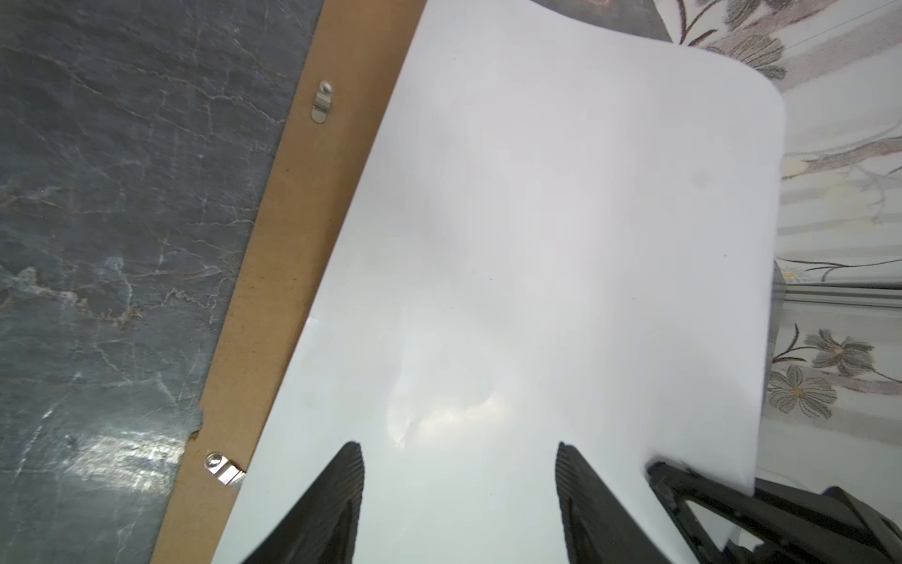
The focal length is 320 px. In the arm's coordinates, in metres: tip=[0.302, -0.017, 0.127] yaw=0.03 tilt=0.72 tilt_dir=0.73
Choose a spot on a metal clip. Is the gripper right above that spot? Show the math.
Metal clip: pixel (324, 92)
Where the gripper would land: (353, 367)
Gap right in the image ≈ -0.014 m
Gap up in the image ≈ 0.147 m
Image right, in the arm's axes = (cos(yaw), sin(yaw)) = (cos(0.03), sin(0.03)) = (1.000, 0.030)
Image up, in the arm's axes = (-sin(yaw), cos(yaw)) = (-0.030, 1.000)
Move = gap right × image right + gap up × image up = -0.014 × (1.000, 0.030) + 0.147 × (-0.030, 1.000) = (-0.018, 0.147) m
Target = tip + move = (0.302, -0.017) + (-0.018, 0.147) = (0.284, 0.130) m
Length of the move = √((-0.018)² + 0.147²) = 0.148 m
Lined up (within 0.02 m)? 0.148 ≥ 0.02, so no
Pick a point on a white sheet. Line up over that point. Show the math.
White sheet: pixel (540, 304)
Where the gripper would land: (353, 367)
Gap right in the image ≈ 0.104 m
Gap up in the image ≈ 0.032 m
Image right, in the arm's axes = (cos(yaw), sin(yaw)) = (cos(0.03), sin(0.03)) = (1.000, 0.030)
Image up, in the arm's axes = (-sin(yaw), cos(yaw)) = (-0.030, 1.000)
Move = gap right × image right + gap up × image up = 0.104 × (1.000, 0.030) + 0.032 × (-0.030, 1.000) = (0.103, 0.035) m
Target = tip + move = (0.302, -0.017) + (0.103, 0.035) = (0.405, 0.018) m
Length of the move = √(0.103² + 0.035²) = 0.109 m
Already lined up (within 0.02 m)? 0.109 ≥ 0.02, so no
